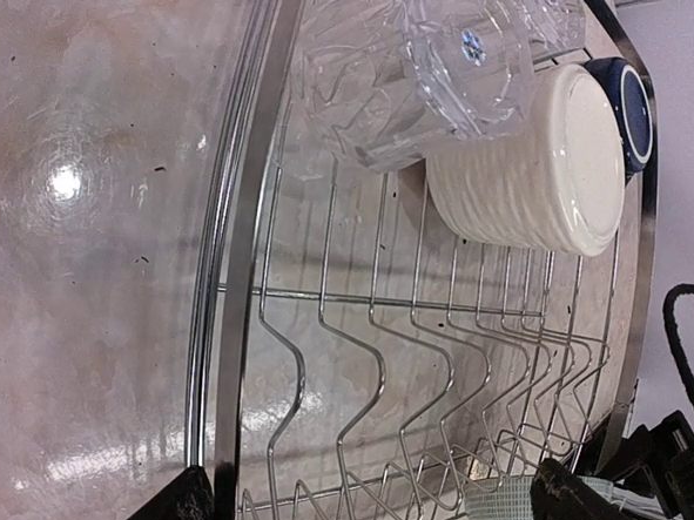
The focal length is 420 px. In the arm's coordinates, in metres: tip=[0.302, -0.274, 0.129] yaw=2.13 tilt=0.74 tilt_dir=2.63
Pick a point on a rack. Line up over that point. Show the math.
Rack: pixel (384, 360)
Spot straight below the gripper: (212, 367)
Offset right in the picture ≈ 0.108 m
Offset up in the picture ≈ -0.019 m
Picture right, in the arm's axes = (cos(yaw), sin(yaw)) = (cos(2.13), sin(2.13)) = (-0.531, 0.848)
Picture up, in the arm's axes = (-sin(yaw), cos(yaw)) = (-0.848, -0.531)
Move = offset right × picture right + offset up × picture up = 0.108 × (-0.531, 0.848) + (-0.019) × (-0.848, -0.531) = (-0.041, 0.102) m
Goal = tip + move = (0.302, -0.274) + (-0.041, 0.102) = (0.261, -0.172) m
Distance to move = √((-0.041)² + 0.102²) = 0.110 m
Lined up already (within 0.02 m)? 0.110 ≥ 0.02, so no
